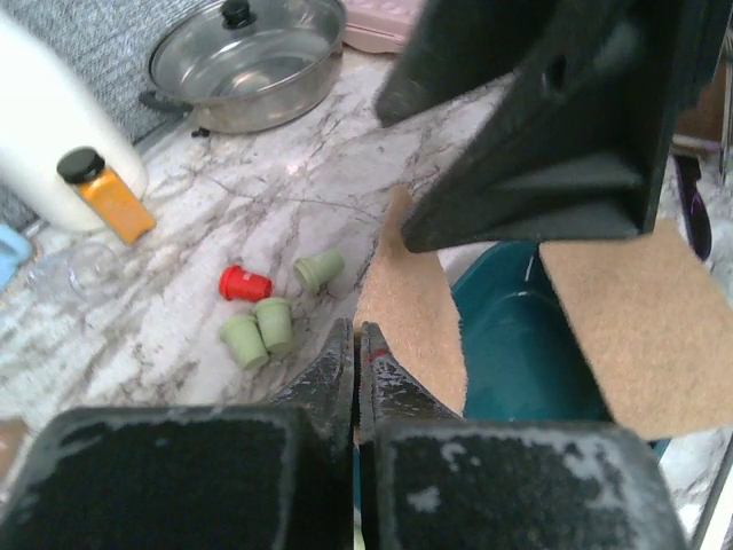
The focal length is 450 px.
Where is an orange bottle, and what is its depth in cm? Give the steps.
Pixel: (83, 169)
Edge pixels: (91, 208), (120, 180)
Span in pixels = √((120 - 91)² + (208 - 180)²) = 40 px
Real span ≈ 4.1 cm
Depth = focal length · real span / span in pixels = 450 · 4.1 / 40 = 46.1 cm
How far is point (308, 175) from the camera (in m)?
0.534
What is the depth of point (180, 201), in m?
0.544
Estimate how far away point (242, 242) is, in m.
0.490
